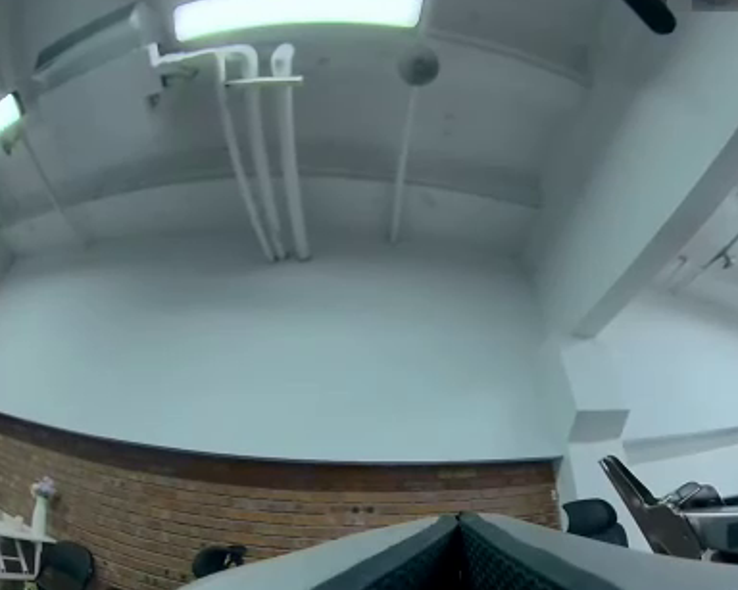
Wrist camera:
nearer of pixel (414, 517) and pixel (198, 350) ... pixel (414, 517)
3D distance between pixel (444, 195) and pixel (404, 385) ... 134 cm
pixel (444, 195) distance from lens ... 201 cm
